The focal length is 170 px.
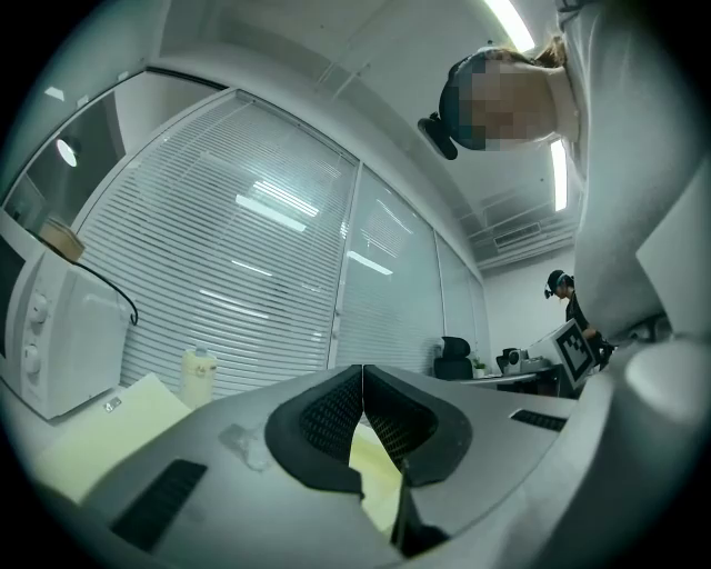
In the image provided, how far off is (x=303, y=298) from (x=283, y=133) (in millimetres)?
1041

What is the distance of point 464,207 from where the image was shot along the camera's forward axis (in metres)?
2.60

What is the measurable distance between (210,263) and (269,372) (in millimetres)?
426

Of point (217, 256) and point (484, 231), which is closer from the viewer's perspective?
point (217, 256)

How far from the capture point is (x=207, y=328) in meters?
0.41

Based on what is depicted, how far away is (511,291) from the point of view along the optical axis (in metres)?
2.67

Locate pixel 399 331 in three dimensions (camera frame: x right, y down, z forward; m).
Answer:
(0.240, 0.299, 0.978)

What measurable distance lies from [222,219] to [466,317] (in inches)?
94.14

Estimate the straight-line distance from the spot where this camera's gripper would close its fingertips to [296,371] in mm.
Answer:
580

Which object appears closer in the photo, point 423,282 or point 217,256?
point 217,256

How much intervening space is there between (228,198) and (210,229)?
163 mm

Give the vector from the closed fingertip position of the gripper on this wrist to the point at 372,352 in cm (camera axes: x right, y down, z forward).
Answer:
(5.8, 30.3, 69.8)

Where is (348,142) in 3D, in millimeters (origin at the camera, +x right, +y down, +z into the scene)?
(-96, -1171, 1164)

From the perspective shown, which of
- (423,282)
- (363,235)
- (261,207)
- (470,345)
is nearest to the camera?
(261,207)

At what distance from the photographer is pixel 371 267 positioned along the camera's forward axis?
96.2 centimetres

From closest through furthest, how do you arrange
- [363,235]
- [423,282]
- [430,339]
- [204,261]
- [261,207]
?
[204,261], [261,207], [363,235], [430,339], [423,282]

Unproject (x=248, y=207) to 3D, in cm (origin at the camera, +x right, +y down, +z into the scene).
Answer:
(-46.6, -31.5, 59.2)

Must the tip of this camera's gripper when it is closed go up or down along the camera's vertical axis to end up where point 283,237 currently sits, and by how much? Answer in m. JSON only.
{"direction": "up", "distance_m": 0.247}

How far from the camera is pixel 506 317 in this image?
258.7cm

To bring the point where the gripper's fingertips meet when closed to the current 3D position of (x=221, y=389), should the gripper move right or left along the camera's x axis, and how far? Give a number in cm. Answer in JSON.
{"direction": "left", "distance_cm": 43.9}

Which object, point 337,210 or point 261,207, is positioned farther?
point 337,210

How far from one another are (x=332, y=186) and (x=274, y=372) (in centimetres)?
102.4

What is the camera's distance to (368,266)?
949 millimetres

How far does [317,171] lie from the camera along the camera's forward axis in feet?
2.95

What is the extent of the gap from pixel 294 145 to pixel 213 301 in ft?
3.30

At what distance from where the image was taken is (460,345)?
3.931 ft

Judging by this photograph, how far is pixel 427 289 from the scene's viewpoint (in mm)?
1339
